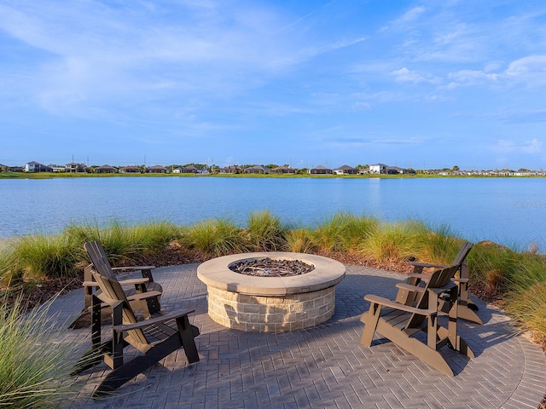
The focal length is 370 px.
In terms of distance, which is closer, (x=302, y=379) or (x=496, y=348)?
(x=302, y=379)

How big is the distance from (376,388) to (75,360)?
3067mm

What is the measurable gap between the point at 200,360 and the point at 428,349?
2.41 meters

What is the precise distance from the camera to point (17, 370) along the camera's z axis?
9.03ft

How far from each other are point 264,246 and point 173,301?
4003 mm

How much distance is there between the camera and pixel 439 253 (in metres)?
7.76

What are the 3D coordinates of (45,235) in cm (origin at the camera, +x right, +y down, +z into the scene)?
(-465, 64, 757)

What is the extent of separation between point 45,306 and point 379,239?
6911 millimetres

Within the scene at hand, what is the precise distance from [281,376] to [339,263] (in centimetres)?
276

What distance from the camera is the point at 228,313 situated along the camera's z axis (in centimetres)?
488

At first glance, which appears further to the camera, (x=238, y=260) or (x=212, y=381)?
(x=238, y=260)

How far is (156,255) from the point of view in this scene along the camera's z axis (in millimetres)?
8875

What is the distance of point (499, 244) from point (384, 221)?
2783 mm

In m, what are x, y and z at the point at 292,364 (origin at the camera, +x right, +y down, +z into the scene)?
(0.20, 1.69, 3.92)

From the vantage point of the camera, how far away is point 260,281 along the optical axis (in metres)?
4.88

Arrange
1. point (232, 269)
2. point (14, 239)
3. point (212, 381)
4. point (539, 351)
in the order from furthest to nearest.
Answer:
point (14, 239)
point (232, 269)
point (539, 351)
point (212, 381)

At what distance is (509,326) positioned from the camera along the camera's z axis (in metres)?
5.14

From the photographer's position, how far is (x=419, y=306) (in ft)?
13.1

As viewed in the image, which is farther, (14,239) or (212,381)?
(14,239)

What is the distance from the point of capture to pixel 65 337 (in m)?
4.12

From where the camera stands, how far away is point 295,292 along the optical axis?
4.66 metres

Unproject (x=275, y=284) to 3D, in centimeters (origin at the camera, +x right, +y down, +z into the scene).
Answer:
(4, 102, 475)

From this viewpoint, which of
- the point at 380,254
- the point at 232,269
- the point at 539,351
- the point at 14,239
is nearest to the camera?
the point at 539,351
